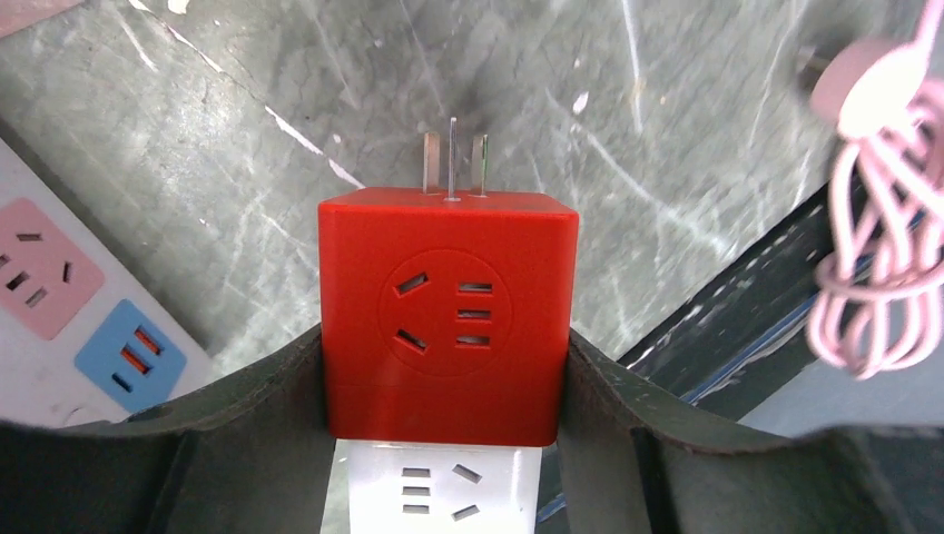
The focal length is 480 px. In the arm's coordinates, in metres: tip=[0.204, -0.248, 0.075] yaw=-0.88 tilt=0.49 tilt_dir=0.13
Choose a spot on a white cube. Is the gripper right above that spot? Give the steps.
White cube: pixel (433, 485)
Where the gripper would land: (451, 326)
Gap right in the image ~ -0.012 m
Gap up in the image ~ -0.034 m
Image right, in the arm's axes = (cos(yaw), sin(yaw)) = (cos(-0.88), sin(-0.88)) = (0.637, -0.771)
Image up, in the arm's axes = (-sin(yaw), cos(yaw)) = (0.771, 0.637)
Move = gap right * image right + gap up * image up = -0.012 * (0.637, -0.771) + (-0.034) * (0.771, 0.637) = (-0.034, -0.012) m
New position = tip + move = (0.204, -0.248) + (-0.034, -0.012) = (0.170, -0.260) m
Distance to move = sqrt((-0.034)**2 + (-0.012)**2) = 0.036 m
Lined up (within 0.02 m)? 0.036 >= 0.02, so no
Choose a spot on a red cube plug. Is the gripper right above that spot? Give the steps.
Red cube plug: pixel (448, 300)
Where the gripper would land: (451, 326)
Gap right in the image ~ -0.007 m
Gap up in the image ~ 0.025 m
Image right, in the arm's axes = (cos(yaw), sin(yaw)) = (cos(-0.88), sin(-0.88)) = (0.637, -0.771)
Image up, in the arm's axes = (-sin(yaw), cos(yaw)) = (0.771, 0.637)
Move = gap right * image right + gap up * image up = -0.007 * (0.637, -0.771) + 0.025 * (0.771, 0.637) = (0.015, 0.021) m
New position = tip + move = (0.204, -0.248) + (0.015, 0.021) = (0.219, -0.227) m
Distance to move = sqrt(0.015**2 + 0.021**2) = 0.026 m
Lined up (within 0.02 m)? 0.026 >= 0.02, so no
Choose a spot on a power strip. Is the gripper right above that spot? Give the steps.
Power strip: pixel (67, 300)
Where the gripper would land: (451, 326)
Gap right in the image ~ -0.114 m
Gap up in the image ~ 0.007 m
Image right, in the arm's axes = (cos(yaw), sin(yaw)) = (cos(-0.88), sin(-0.88)) = (0.637, -0.771)
Image up, in the arm's axes = (-sin(yaw), cos(yaw)) = (0.771, 0.637)
Move = gap right * image right + gap up * image up = -0.114 * (0.637, -0.771) + 0.007 * (0.771, 0.637) = (-0.067, 0.092) m
New position = tip + move = (0.204, -0.248) + (-0.067, 0.092) = (0.137, -0.156) m
Distance to move = sqrt((-0.067)**2 + 0.092**2) = 0.114 m
Lined up (within 0.02 m)? 0.114 >= 0.02, so no
